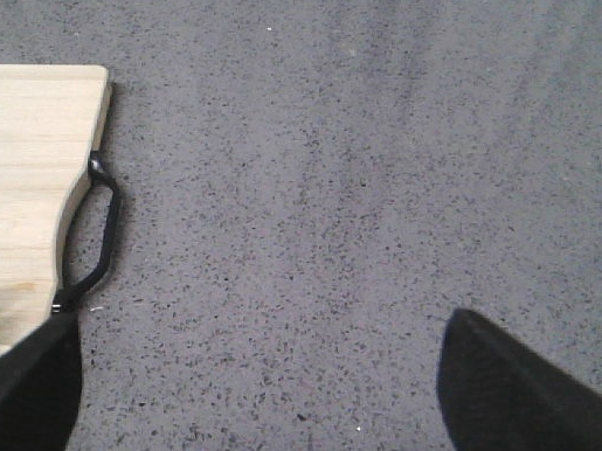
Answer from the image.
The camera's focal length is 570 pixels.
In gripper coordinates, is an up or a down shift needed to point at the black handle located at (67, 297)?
The gripper should go down.
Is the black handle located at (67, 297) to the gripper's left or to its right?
Left, judging by the image.
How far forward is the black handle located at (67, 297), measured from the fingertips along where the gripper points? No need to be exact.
15 cm ahead.
